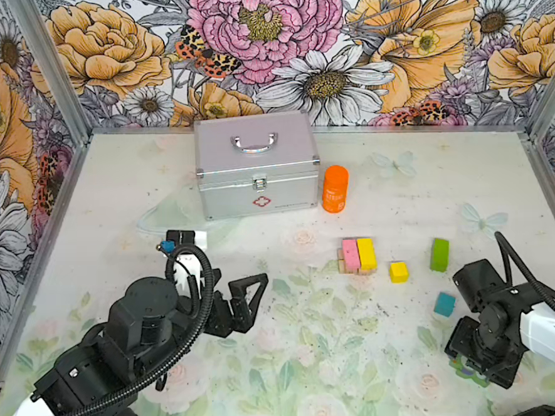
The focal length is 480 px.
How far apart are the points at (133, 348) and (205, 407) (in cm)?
36.7
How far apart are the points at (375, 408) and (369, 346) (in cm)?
10.7
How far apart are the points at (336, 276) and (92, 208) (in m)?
0.571
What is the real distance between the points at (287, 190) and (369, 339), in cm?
33.8
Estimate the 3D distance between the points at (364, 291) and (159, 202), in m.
0.499
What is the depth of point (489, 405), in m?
0.819
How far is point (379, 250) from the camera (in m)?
1.012
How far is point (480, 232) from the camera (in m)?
1.046
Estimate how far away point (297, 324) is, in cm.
91.2
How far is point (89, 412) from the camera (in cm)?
46.4
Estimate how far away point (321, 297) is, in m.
0.943
